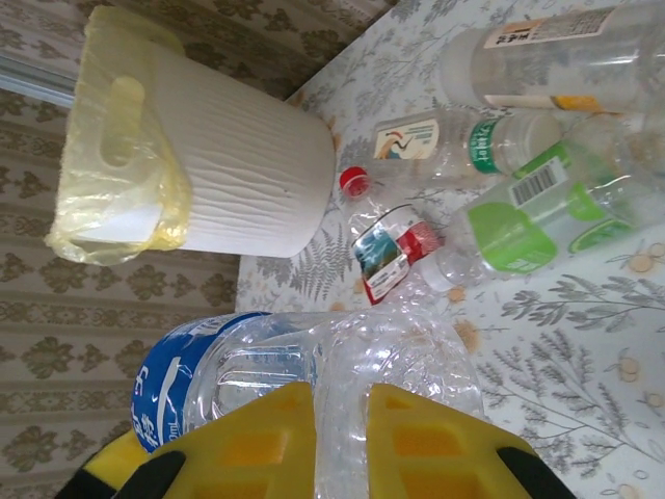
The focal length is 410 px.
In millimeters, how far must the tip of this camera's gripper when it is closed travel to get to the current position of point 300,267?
495

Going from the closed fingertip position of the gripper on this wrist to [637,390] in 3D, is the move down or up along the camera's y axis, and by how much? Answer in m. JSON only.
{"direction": "down", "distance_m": 0.044}

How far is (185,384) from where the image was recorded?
136mm

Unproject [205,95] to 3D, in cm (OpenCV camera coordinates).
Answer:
(-14.5, -17.1, 44.9)

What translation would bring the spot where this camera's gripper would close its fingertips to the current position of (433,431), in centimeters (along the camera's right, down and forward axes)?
(1.6, -0.3, -2.2)

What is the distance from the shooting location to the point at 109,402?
0.706m

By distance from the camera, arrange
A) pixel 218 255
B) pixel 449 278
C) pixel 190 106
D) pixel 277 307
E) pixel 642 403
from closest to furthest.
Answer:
pixel 642 403, pixel 449 278, pixel 190 106, pixel 277 307, pixel 218 255

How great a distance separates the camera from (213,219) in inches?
18.76

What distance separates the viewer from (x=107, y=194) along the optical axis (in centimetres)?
40.4

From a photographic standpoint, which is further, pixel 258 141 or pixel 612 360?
pixel 258 141

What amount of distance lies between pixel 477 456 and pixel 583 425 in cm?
24.0

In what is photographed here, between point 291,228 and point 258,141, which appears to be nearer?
point 258,141

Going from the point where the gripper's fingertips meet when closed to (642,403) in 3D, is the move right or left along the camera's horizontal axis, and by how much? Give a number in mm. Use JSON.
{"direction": "right", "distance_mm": 171}

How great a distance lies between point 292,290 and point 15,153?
532 mm

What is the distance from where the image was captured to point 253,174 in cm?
47.6

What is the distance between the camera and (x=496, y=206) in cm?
25.7

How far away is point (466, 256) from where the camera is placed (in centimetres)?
28.4

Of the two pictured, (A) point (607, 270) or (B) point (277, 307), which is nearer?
(A) point (607, 270)

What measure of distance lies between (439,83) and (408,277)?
0.655 feet

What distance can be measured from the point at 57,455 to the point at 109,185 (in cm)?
52.8

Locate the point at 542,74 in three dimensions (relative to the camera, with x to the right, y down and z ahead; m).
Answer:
(0.132, -0.111, 0.255)

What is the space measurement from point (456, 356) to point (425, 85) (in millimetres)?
348

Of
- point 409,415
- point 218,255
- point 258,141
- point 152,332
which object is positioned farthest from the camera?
point 218,255

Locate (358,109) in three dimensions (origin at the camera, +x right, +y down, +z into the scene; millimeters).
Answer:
(30, -179, 521)

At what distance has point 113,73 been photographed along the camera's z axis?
1.272ft

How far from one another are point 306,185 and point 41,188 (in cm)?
49.9

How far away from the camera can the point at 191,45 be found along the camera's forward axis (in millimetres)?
607
